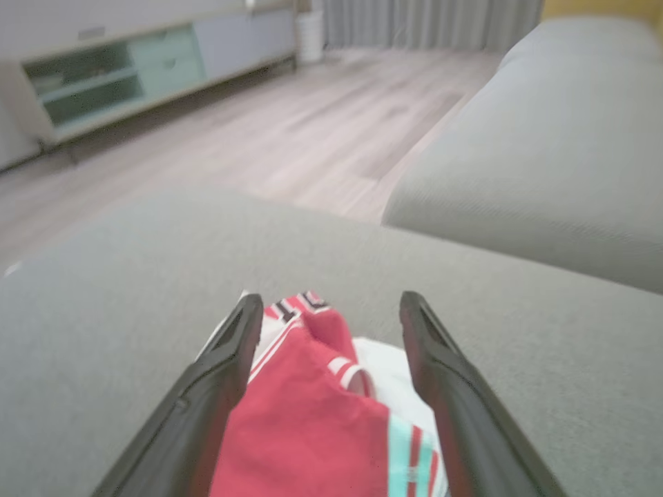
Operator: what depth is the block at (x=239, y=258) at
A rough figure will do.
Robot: I can't see the block here.
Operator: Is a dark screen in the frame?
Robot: nope
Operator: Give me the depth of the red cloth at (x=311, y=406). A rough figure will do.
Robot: It's about 13 cm away.
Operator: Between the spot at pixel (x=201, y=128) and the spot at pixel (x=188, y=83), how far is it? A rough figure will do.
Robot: Close to 37 cm.
